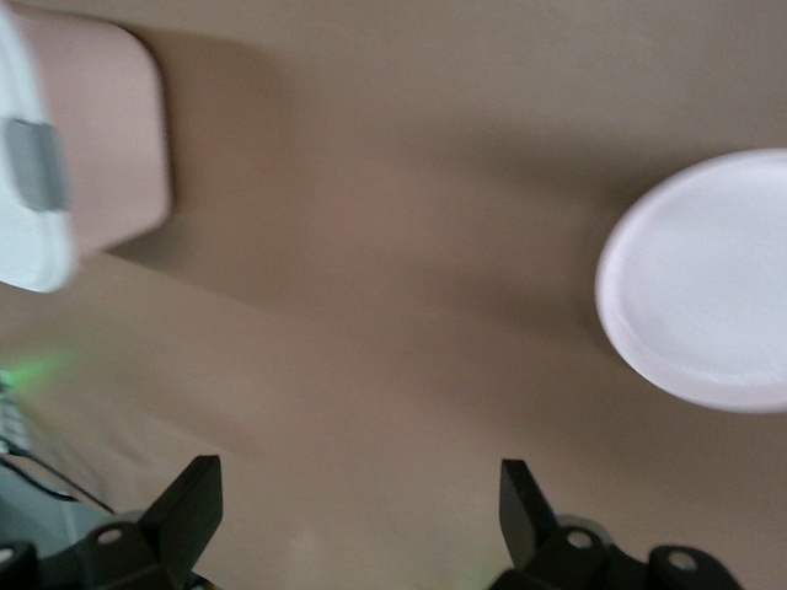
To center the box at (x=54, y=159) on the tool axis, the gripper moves 250 millimeters to the left and 142 millimeters up.
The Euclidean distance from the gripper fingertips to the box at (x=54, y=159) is 361 millimeters.
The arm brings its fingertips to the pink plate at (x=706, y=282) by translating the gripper 235 millimeters to the right, 50 millimeters up and 180 millimeters forward.
